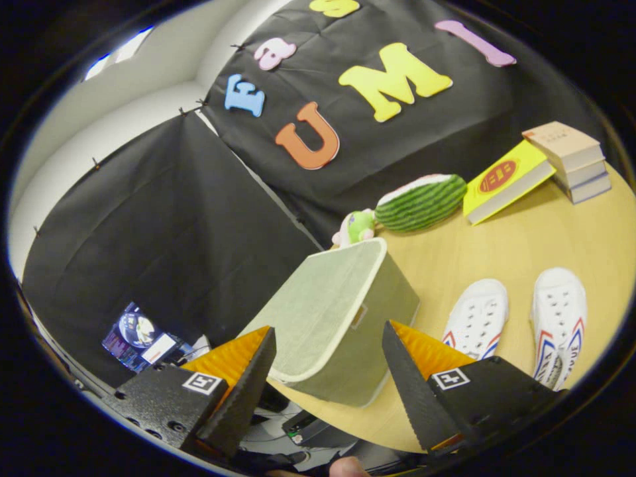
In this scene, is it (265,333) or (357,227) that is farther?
(357,227)

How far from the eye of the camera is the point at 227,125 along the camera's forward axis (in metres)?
0.97

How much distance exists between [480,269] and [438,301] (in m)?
0.11

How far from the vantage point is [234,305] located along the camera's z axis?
1.00m

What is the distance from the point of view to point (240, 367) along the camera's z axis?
0.267 ft

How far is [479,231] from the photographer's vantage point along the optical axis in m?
0.40

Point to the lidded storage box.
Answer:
(337,318)

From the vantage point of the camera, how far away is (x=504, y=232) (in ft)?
1.09

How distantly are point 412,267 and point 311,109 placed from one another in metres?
0.79

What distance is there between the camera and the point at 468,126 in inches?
19.06

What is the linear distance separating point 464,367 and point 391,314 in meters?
0.26

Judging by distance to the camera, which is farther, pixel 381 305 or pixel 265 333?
pixel 381 305

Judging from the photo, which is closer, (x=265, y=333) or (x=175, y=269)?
(x=265, y=333)

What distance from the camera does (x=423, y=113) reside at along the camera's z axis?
550mm

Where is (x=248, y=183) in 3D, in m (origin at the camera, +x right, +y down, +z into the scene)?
(-0.381, -0.344, 1.082)

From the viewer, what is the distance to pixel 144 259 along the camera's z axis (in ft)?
2.64

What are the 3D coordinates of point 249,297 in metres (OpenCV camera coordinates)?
(-0.359, 0.347, 1.032)

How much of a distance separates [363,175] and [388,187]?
117mm
